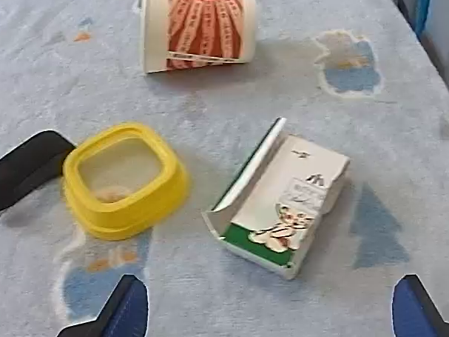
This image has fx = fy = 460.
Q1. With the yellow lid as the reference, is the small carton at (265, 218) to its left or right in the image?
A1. right

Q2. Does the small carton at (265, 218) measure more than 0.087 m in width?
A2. no

